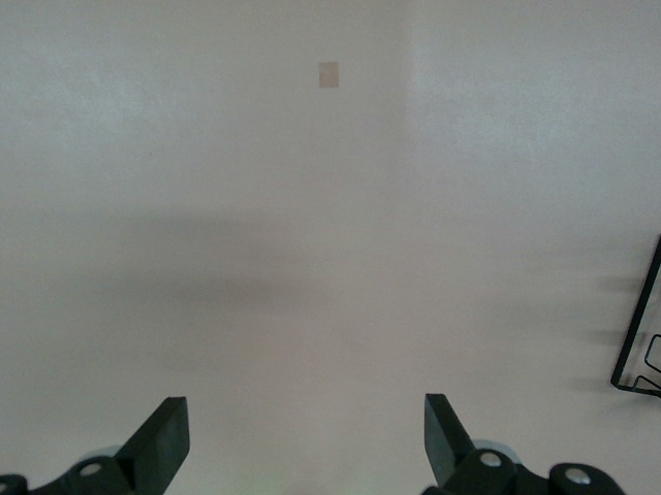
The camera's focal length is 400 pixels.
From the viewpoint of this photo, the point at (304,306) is 560 mm away.
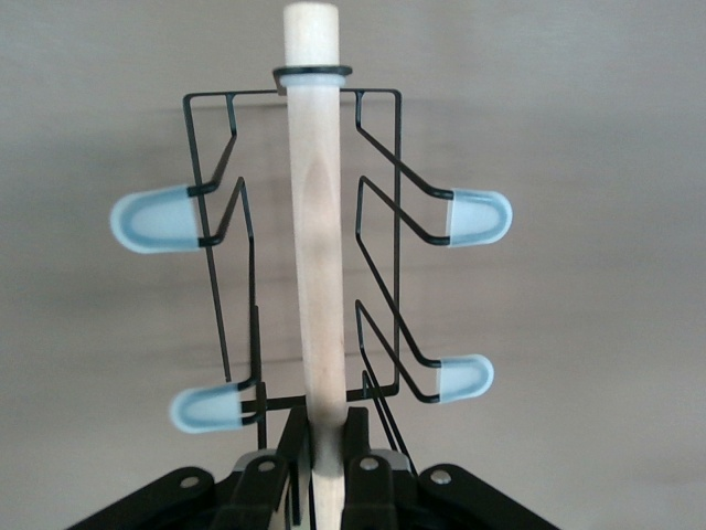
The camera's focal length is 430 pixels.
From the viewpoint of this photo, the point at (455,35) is 326 mm away.
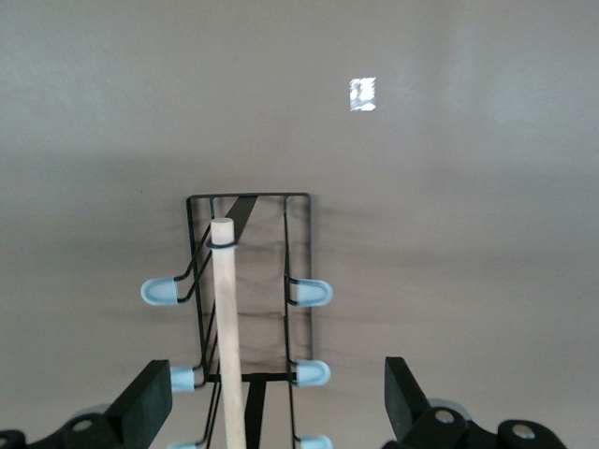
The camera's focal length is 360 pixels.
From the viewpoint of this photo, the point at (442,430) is 98 mm away.
